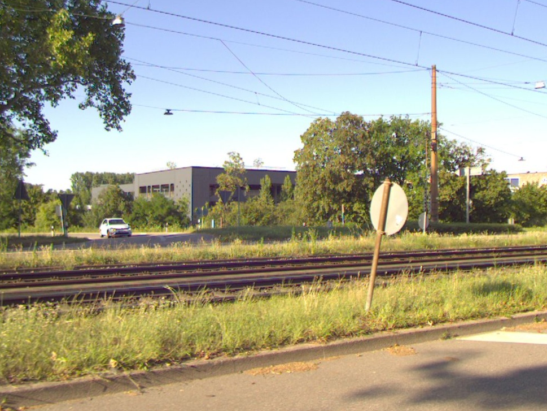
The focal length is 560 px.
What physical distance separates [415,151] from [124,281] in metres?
52.0

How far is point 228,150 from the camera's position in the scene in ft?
218

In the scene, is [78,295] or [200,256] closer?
[78,295]

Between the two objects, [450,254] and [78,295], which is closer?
[78,295]

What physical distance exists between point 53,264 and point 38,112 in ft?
71.3

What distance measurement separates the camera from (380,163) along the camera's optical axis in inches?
2364

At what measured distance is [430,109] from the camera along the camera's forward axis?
137 ft

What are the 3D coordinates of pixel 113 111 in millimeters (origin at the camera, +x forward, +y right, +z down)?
(31704, -9382, -5247)

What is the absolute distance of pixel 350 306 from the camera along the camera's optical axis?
670 cm

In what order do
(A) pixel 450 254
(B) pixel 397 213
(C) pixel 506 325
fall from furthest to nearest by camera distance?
(A) pixel 450 254, (C) pixel 506 325, (B) pixel 397 213

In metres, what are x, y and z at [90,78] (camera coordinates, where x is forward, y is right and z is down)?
(26.75, -9.10, -6.04)

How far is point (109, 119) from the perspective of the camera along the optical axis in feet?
103

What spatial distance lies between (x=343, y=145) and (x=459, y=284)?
49.8 metres

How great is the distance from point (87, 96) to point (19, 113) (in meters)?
4.77

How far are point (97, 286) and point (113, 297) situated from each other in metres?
0.70

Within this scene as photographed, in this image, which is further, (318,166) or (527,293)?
(318,166)

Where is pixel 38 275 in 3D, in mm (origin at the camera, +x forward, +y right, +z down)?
(10823, -4738, 1355)

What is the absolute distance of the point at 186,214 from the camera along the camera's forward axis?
74.3m

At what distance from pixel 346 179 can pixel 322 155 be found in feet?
12.9

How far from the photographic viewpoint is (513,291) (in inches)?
313

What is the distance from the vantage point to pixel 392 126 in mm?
61885

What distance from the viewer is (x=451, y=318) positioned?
6673 mm

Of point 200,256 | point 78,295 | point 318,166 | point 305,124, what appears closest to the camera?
point 78,295
